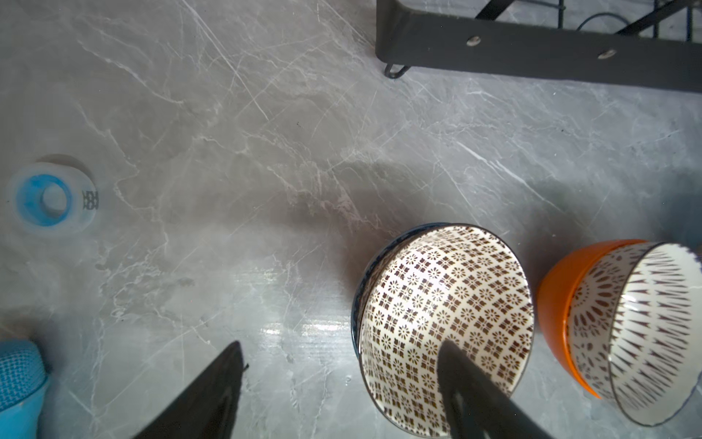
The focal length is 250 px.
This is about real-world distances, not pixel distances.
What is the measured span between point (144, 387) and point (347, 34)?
1.028ft

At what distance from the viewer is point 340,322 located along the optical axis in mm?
210

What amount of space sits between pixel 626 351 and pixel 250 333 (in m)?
0.307

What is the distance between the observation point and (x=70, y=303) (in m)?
0.187

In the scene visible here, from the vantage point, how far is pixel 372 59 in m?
0.206

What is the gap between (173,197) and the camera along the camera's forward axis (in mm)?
193

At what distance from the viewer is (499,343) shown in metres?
0.164

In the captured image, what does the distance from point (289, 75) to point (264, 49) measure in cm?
2.7

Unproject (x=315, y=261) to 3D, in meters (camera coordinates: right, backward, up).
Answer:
(-0.024, -0.206, -0.036)

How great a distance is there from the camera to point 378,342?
0.567 feet

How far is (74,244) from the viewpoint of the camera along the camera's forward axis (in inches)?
7.34

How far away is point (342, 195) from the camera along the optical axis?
0.681 ft

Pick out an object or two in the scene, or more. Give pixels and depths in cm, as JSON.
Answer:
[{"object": "patterned bowl", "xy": [444, 297], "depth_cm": 18.0}]

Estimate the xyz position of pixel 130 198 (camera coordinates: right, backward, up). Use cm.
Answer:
(-16.5, -19.0, 1.2)

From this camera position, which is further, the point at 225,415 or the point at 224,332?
the point at 224,332

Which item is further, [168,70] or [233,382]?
[168,70]

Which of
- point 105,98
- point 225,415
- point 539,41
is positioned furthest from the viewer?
point 105,98

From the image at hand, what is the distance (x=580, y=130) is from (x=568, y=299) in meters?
0.156
